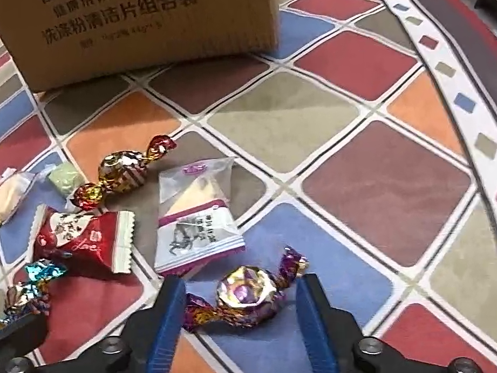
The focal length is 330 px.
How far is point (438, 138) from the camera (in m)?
0.16
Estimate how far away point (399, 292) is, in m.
0.12
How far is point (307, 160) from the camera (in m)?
0.17
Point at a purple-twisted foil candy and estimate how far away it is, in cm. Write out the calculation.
Position in the image: (252, 294)
Opposite edges: (233, 270), (261, 322)
Apparent span = √((261 − 233)² + (322 − 270)²) = 59 px
Actual span ≈ 2.3 cm
Distance from the camera = focal length × actual span / apparent span = 330 × 2.3 / 59 = 12.9 cm
